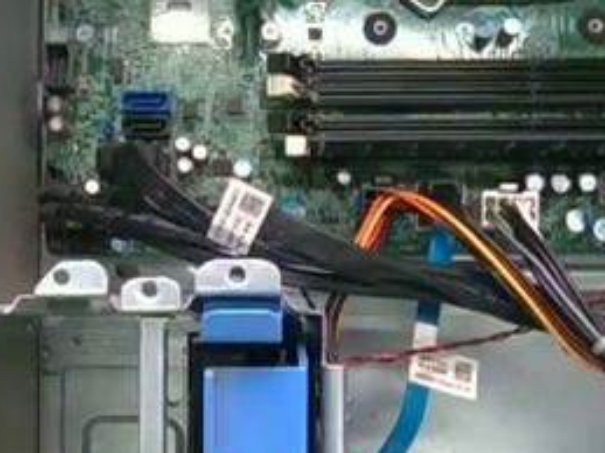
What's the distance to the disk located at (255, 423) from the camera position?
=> 187 millimeters.
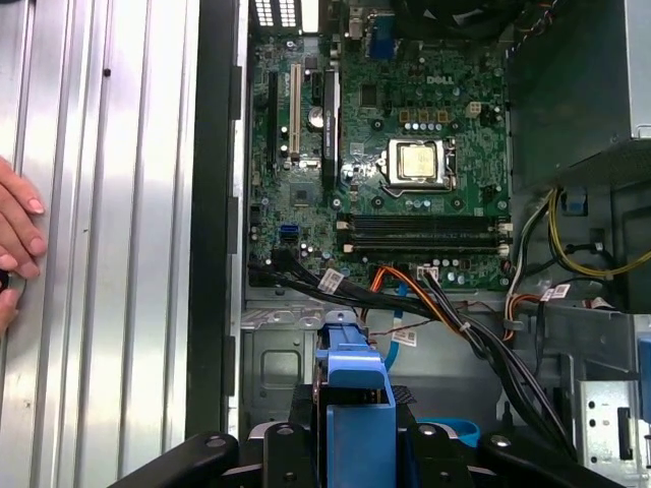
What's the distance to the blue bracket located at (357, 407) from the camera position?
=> 113 millimeters.
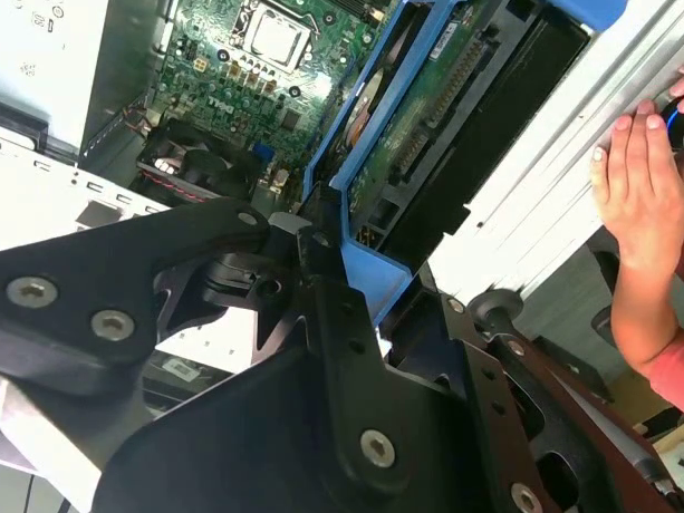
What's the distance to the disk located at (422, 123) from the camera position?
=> 121 millimeters.
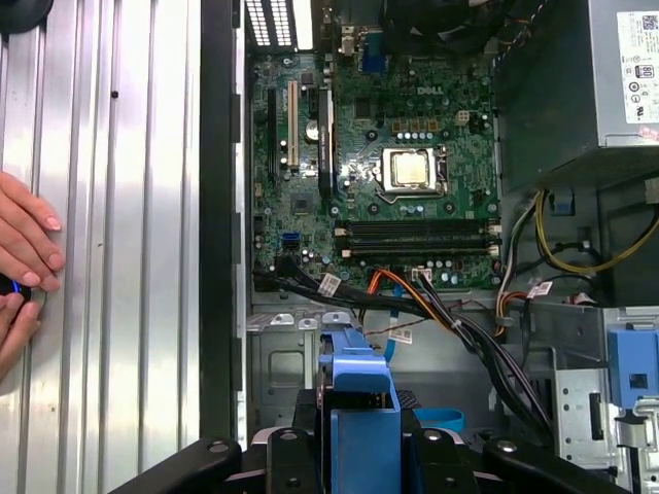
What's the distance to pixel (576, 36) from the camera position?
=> 295 millimeters.
